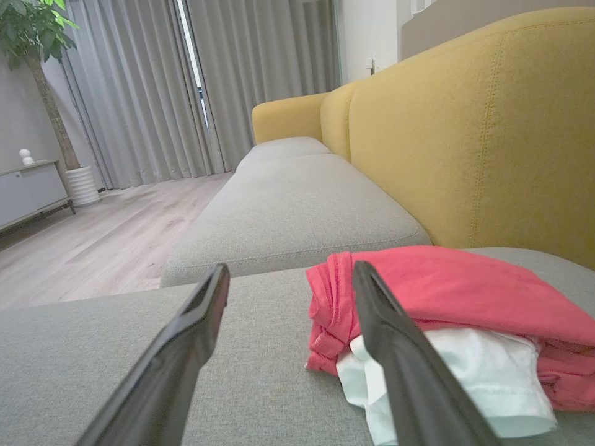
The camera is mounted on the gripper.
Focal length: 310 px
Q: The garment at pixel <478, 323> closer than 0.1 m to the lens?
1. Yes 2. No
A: 2
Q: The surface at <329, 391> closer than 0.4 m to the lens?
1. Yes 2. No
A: 1
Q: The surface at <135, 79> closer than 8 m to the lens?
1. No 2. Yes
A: 2
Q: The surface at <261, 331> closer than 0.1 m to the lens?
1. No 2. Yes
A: 1
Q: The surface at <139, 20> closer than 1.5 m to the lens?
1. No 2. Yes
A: 1
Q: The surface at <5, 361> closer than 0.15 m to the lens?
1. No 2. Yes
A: 1
